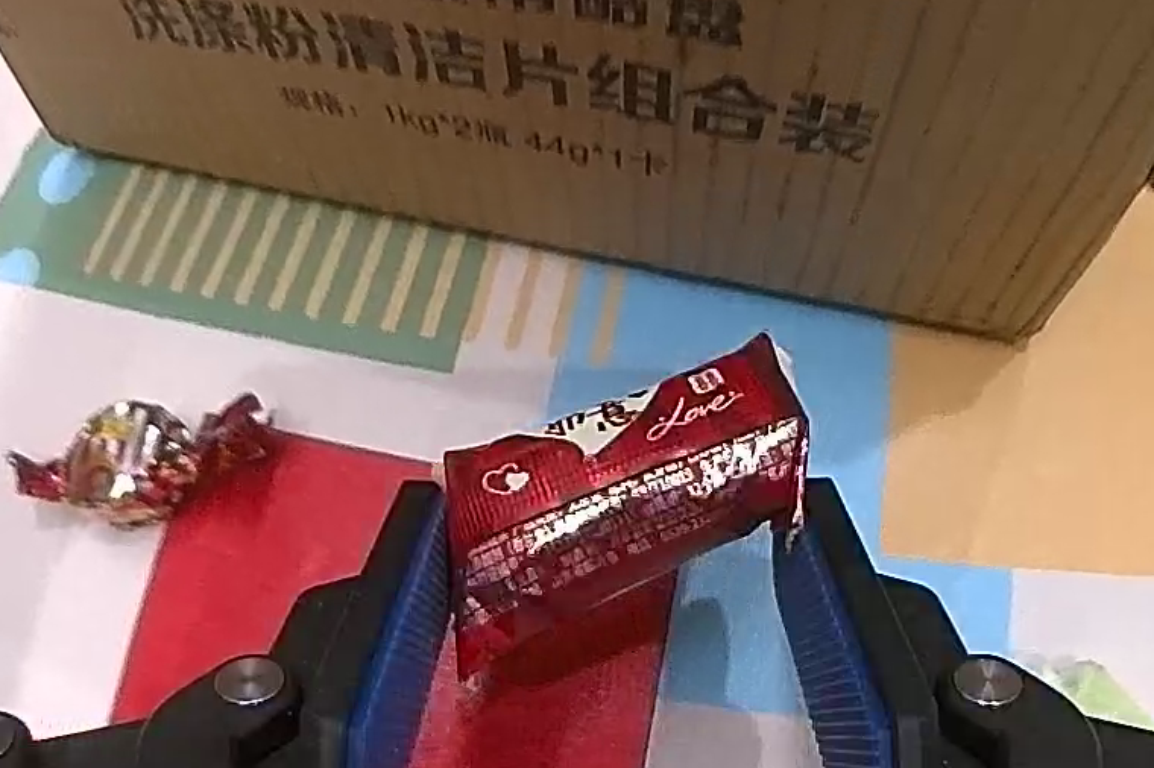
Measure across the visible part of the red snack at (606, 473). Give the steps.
Real size: about 2.2 cm
Edges: (583, 412), (647, 581)
Apparent size = sqrt((647 - 583)^2 + (581 - 412)^2) = 181 px
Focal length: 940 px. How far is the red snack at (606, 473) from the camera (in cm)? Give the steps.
Distance from the camera = focal length * real size / apparent size = 940 * 2.2 / 181 = 11.4 cm
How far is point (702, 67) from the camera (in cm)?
13.3
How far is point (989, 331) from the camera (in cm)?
17.5
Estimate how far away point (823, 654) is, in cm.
9.4
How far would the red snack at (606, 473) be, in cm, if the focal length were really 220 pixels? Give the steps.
Distance from the camera = focal length * real size / apparent size = 220 * 2.2 / 181 = 2.7 cm
